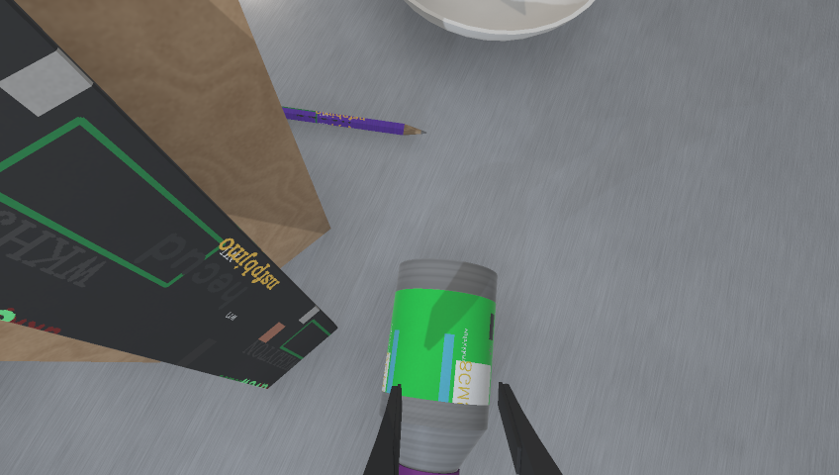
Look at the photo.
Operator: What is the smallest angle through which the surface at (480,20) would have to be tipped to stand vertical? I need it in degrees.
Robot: 88
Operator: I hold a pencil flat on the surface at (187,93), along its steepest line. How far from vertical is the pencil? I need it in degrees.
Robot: 0
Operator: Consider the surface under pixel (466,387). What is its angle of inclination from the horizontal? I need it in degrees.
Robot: 24
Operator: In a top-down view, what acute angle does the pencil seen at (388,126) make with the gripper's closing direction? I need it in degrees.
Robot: 8
